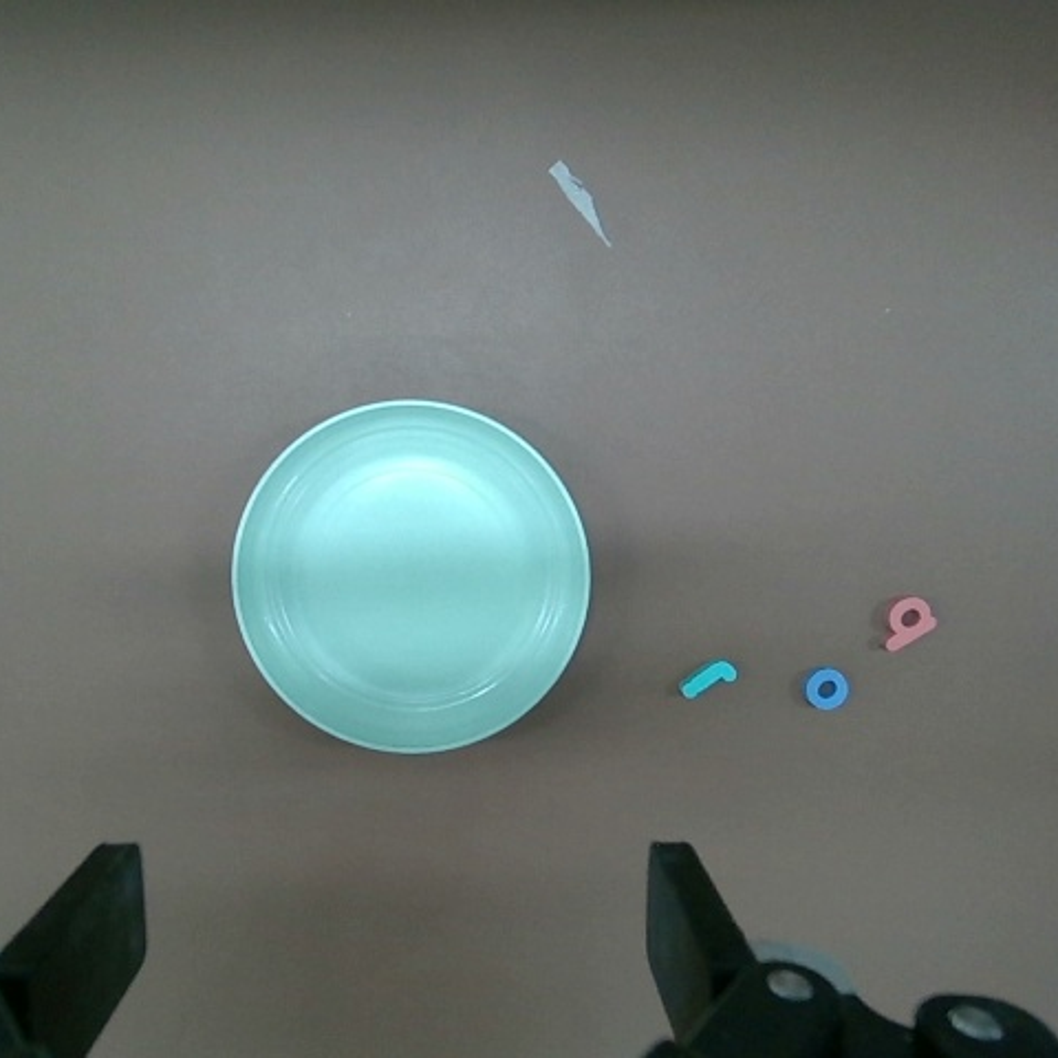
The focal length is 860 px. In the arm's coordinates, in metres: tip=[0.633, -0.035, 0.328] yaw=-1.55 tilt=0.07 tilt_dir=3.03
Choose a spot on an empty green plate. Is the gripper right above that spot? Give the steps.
Empty green plate: at (413, 576)
Spot straight below the gripper: (439, 558)
Offset right in the image ≈ -0.015 m
Offset up in the image ≈ -0.011 m
Image right, in the arm's axes = (cos(yaw), sin(yaw)) = (cos(-1.55), sin(-1.55)) = (0.021, -1.000)
Image up, in the arm's axes = (-sin(yaw), cos(yaw)) = (1.000, 0.021)
Move = offset right × image right + offset up × image up = -0.015 × (0.021, -1.000) + (-0.011) × (1.000, 0.021) = (-0.011, 0.015) m
New position = tip + move = (0.633, -0.035) + (-0.011, 0.015) = (0.622, -0.020) m
Distance to move = √((-0.011)² + 0.015²) = 0.019 m
Lined up (within 0.02 m)? 0.019 < 0.02, so yes
